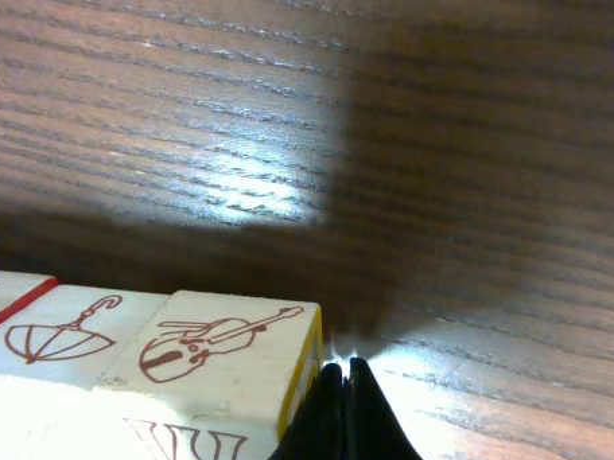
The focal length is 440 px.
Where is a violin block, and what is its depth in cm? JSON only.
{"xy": [201, 388], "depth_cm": 7.3}
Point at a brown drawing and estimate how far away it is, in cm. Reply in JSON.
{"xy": [178, 351], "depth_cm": 8.1}
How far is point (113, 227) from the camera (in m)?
0.100
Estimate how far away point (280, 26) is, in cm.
7.9
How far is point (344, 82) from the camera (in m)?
0.081
